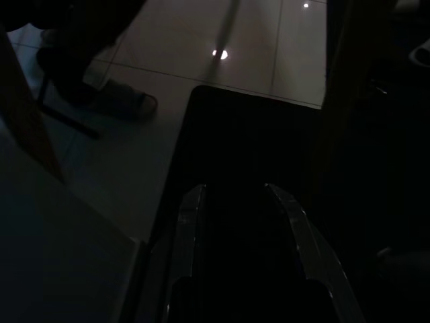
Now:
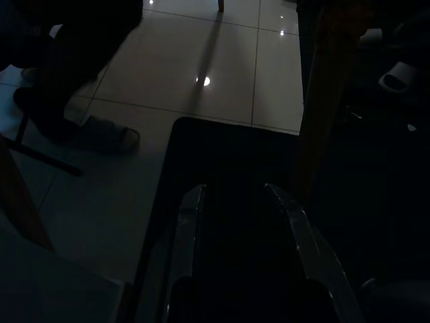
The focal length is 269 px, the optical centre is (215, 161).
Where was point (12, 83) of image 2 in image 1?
[32, 45]
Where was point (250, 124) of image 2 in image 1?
[269, 95]
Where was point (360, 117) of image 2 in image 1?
[385, 92]
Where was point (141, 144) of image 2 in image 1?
[158, 110]
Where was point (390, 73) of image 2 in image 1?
[423, 46]
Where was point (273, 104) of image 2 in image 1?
[294, 76]
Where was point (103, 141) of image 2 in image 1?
[121, 106]
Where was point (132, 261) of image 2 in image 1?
[147, 223]
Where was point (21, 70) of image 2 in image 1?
[41, 31]
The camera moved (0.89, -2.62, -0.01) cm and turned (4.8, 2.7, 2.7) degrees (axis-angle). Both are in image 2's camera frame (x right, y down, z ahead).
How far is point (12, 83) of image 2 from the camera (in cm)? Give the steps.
Match in image 1: (32, 45)
Lens distortion: small
Corrected for the turn = (32, 45) rotated by (-4.8, -2.7, -2.7) degrees = (14, 76)
Parallax in y = 76 − 83 = -7 px, too small to triangulate
Estimated depth ≈ 100.7 cm
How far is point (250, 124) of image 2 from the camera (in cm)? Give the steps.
Match in image 1: (269, 95)
Lens distortion: small
Corrected for the turn = (269, 95) rotated by (-4.8, -2.7, -2.7) degrees = (253, 117)
Parallax in y = 117 − 124 = -7 px, too small to triangulate
Estimated depth ≈ 98.0 cm
